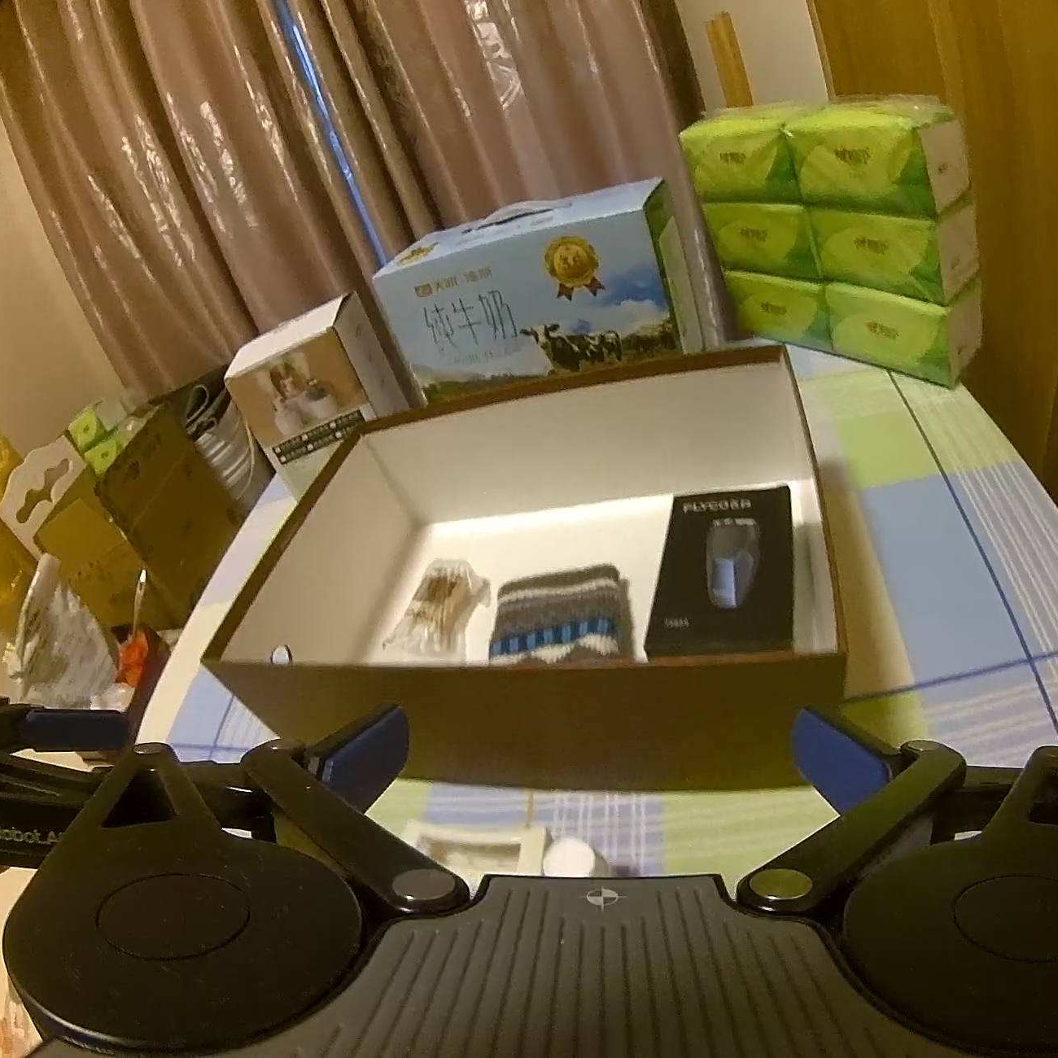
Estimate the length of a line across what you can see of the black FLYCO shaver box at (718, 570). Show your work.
Actual size ~ 7.8 cm
Endpoints: (659, 574), (793, 567)
Apparent size = sqrt((793 - 659)**2 + (574 - 567)**2) = 134 px
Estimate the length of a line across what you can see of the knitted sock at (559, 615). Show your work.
Actual size ~ 8.8 cm
Endpoints: (494, 620), (626, 610)
Apparent size = sqrt((626 - 494)**2 + (620 - 610)**2) = 132 px
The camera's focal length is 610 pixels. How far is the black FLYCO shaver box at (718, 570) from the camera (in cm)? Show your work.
Distance = focal length * actual size / apparent size = 610 * 7.8 / 134 = 35.5 cm
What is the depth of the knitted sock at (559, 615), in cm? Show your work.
Distance = focal length * actual size / apparent size = 610 * 8.8 / 132 = 40.7 cm
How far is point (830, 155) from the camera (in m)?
0.394
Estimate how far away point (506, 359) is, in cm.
55.1
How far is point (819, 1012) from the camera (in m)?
0.038
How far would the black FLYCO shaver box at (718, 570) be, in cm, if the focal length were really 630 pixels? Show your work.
Distance = focal length * actual size / apparent size = 630 * 7.8 / 134 = 36.7 cm
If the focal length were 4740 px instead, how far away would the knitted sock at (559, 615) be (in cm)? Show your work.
Distance = focal length * actual size / apparent size = 4740 * 8.8 / 132 = 316.0 cm
